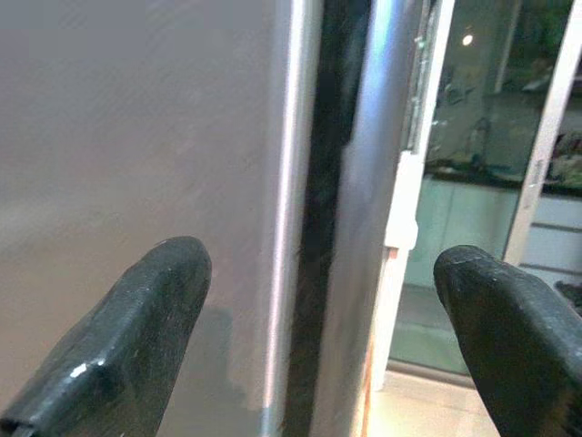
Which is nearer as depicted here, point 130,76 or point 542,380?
point 542,380

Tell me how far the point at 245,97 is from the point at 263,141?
0.014m

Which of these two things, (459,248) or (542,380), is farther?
(459,248)

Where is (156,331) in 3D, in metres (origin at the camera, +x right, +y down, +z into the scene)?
(-0.025, 0.021, 0.068)

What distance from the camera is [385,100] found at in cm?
11.6

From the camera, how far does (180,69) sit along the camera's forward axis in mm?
111

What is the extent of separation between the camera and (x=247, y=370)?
0.147 m

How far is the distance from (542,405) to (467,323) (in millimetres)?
24

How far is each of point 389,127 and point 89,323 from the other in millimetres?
100

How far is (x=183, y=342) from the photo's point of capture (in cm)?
8.4

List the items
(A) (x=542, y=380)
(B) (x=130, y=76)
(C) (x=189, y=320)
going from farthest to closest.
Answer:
(B) (x=130, y=76), (C) (x=189, y=320), (A) (x=542, y=380)

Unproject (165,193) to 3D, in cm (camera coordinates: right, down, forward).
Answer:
(-4.4, -0.9, 12.7)

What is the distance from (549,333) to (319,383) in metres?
0.101

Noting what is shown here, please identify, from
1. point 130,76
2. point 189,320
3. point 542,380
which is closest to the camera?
point 542,380

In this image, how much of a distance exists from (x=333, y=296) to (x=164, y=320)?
0.075 m

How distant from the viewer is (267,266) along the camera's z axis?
0.424ft

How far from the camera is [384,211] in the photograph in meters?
0.133

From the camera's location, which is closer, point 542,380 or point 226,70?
point 542,380

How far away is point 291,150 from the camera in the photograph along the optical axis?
0.375 ft

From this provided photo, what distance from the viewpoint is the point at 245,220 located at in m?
0.125

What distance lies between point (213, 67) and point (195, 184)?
37 mm

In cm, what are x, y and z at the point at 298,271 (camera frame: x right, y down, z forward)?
(0.2, 1.9, 12.9)

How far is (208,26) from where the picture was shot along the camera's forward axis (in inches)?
4.13
